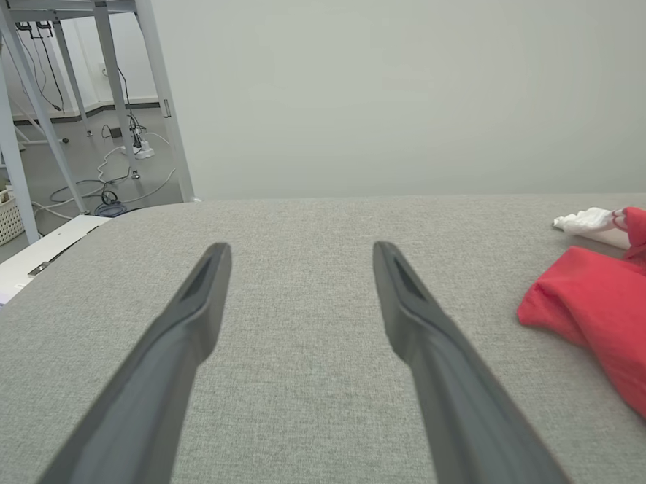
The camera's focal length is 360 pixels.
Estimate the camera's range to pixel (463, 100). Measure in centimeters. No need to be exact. about 64 cm
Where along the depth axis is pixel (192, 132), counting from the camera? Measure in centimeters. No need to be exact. about 68 cm
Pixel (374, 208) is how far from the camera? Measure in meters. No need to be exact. about 0.44 m
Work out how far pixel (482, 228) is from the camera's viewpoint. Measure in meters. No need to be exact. about 0.39 m
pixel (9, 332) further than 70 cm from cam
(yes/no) no
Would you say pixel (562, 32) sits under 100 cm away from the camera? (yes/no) yes
